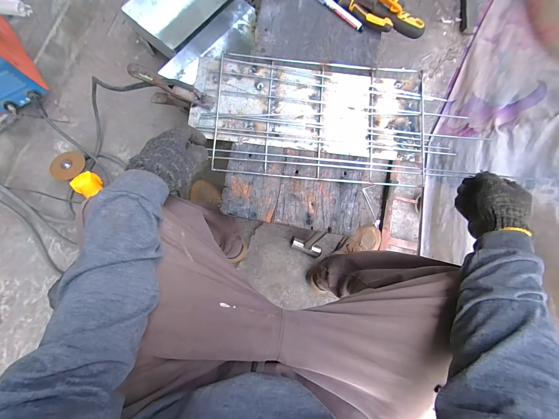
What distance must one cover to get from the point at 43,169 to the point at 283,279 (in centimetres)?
89.5

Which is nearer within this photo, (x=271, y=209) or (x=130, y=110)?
(x=271, y=209)

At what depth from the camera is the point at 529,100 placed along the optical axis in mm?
617

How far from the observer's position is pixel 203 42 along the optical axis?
78.7 cm

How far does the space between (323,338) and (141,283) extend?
0.819 feet

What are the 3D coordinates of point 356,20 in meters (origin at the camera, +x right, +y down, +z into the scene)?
(0.150, -0.368, 0.478)

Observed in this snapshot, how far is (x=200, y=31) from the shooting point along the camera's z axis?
758 mm

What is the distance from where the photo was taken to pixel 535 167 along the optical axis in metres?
0.56

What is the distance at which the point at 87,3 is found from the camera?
34.08 inches

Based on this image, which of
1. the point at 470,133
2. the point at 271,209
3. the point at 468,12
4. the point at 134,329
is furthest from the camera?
the point at 468,12

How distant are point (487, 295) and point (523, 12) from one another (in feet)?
3.37

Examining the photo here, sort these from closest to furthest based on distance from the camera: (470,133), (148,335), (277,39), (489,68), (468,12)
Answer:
(148,335), (277,39), (470,133), (489,68), (468,12)

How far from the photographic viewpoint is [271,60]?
468 mm

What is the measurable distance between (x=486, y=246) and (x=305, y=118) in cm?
34.7

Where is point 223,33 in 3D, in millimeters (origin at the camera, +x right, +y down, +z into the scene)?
(-187, -589, 819)

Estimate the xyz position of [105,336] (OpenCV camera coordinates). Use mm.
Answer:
(-175, 128, 247)

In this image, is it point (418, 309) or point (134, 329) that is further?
point (418, 309)

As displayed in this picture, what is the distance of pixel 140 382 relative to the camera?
1.077 ft

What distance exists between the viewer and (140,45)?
902 mm

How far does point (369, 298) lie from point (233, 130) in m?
0.36

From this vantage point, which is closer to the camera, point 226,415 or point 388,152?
point 226,415

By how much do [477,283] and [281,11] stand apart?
57.2 cm

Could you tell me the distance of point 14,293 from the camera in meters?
0.76
